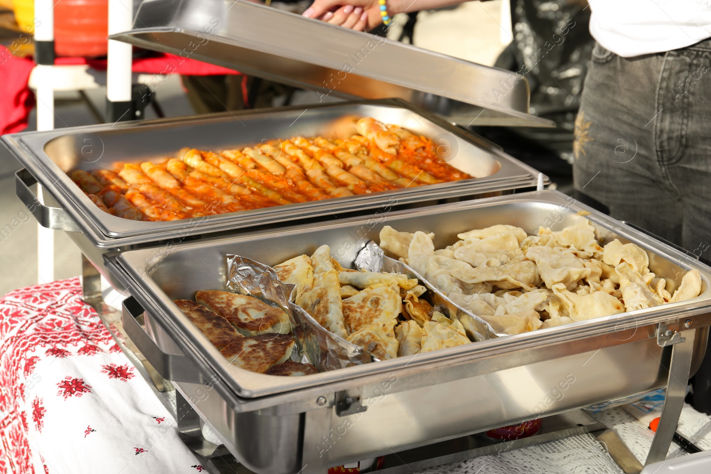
The boiled dumpling at column 501, row 275 sits 96 centimetres from the camera.
From the lens, the crumpled foil divider at column 301, row 320 is about 88 centimetres away.
Seen from the camera, the aluminum foil sheet at column 436, row 296 lies at a depth of 94 centimetres.
